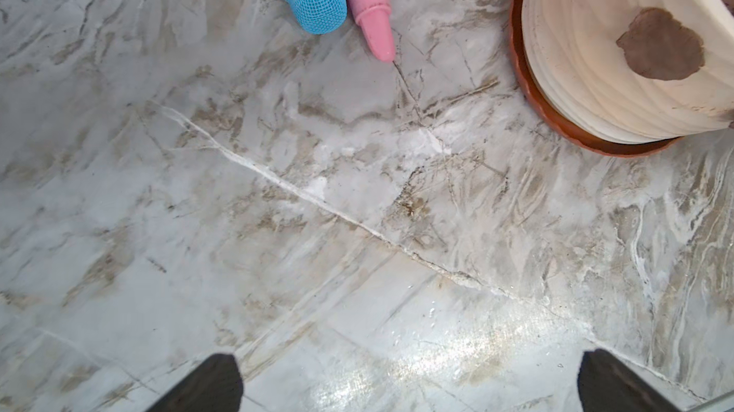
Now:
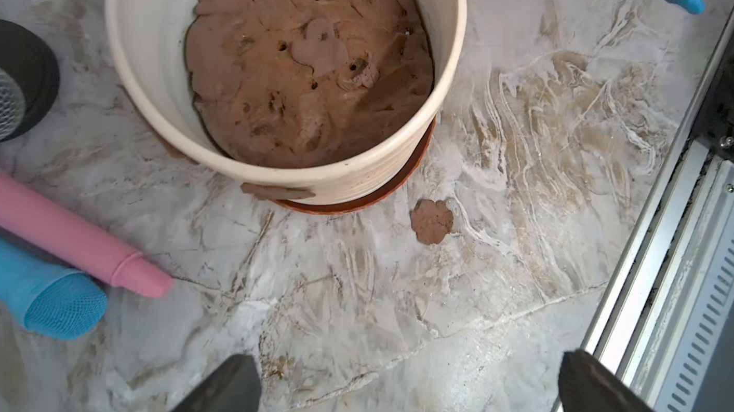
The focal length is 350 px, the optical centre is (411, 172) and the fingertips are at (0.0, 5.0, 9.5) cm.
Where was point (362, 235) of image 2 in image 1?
[550, 168]
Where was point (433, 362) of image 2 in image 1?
[528, 323]
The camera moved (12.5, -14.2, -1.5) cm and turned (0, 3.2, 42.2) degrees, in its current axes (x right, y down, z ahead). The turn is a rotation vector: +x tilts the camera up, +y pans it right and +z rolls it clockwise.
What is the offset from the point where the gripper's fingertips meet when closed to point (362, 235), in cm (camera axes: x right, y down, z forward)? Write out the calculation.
Match in image 1: (550, 168)
Lens distortion: small
With the camera's turn undone = (550, 168) rotated by (0, -3.2, -42.2) degrees = (492, 84)
Shift in y = 84 − 235 = -151 px
Pixels from centre = 84 − 172 = -88 px
Depth = (focal length × move down − pixels from centre × move ahead) / shift = (350 × (-14.2) − (-88) × (-1.5)) / (-151) = (-4970 − 132) / (-151) = -5102 / (-151) = 33.8 cm
Right of the camera ≈ -4.7 cm
Down from the camera ≈ 5.7 cm
Offset = (right, down, depth) − fingertips = (-4.7, 5.7, 33.8) − (0.0, 5.0, 9.5) = (-4.7, 0.7, 24.3) cm
If I closed now, would that point be between the fingertips? no
